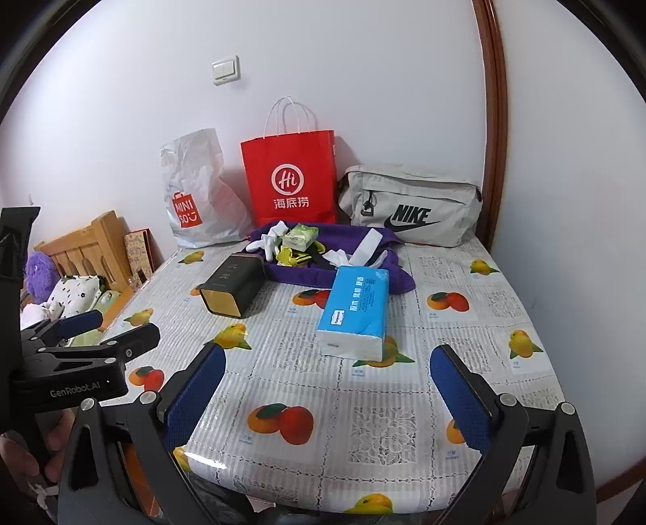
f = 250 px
In camera coordinates, the blue tissue pack at x=351, y=330 has a depth of 316 mm.
Side to side, the width of the blue tissue pack at x=351, y=330 is about 86 mm.
Ranking the white plastic bag at x=205, y=210 and the dark box at x=229, y=290 by depth, the farther comes out as the white plastic bag.
